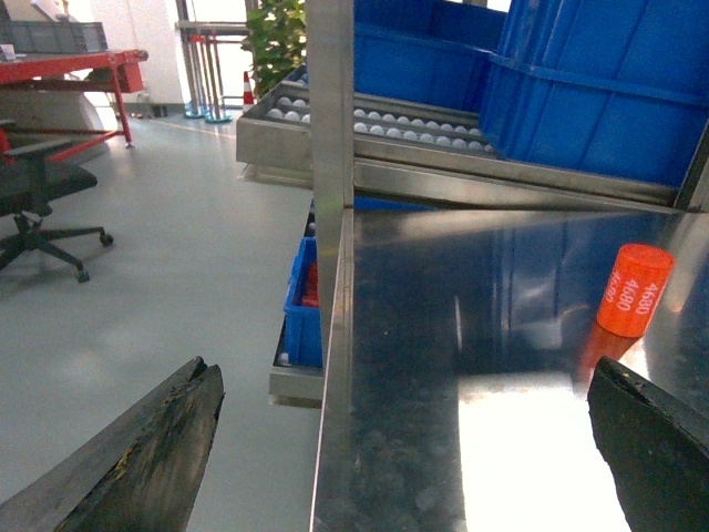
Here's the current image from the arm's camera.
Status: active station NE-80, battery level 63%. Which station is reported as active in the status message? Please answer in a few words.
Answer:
Station NE-80
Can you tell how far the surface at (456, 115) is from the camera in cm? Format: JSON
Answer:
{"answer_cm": 115.5}
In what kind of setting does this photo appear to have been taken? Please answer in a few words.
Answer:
An industrial or workshop interior
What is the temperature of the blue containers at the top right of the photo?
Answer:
The temperature of the blue containers cannot be determined from the photo.
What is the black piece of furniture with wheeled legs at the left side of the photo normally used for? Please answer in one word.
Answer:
Sitting
